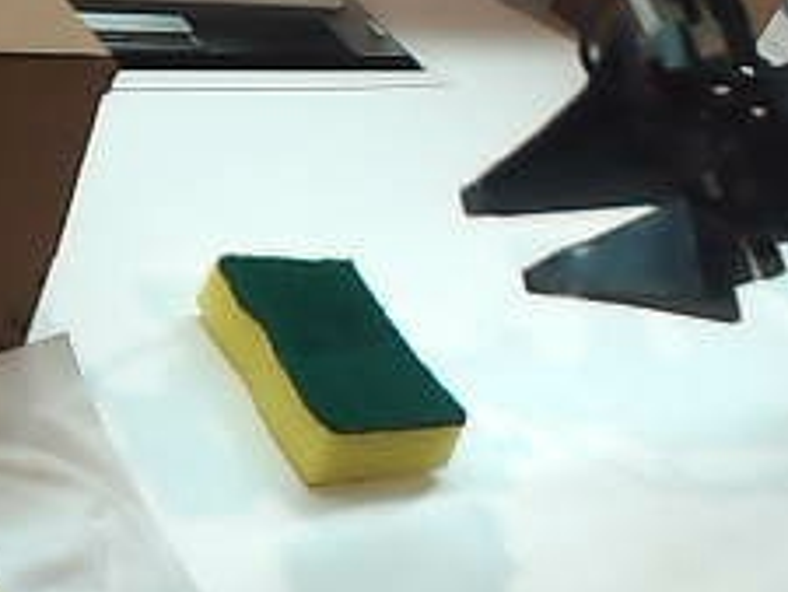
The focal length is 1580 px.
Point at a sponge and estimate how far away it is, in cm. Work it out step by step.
Position in the image: (355, 408)
Edge pixels: (258, 258), (402, 474)
Apparent span = √((402 − 258)² + (474 − 258)²) = 260 px
Actual span ≈ 10.9 cm
Depth = focal length × actual span / apparent span = 1580 × 10.9 / 260 = 66.2 cm
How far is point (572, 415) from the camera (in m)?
0.72
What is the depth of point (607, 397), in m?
0.75
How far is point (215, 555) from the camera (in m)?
0.56
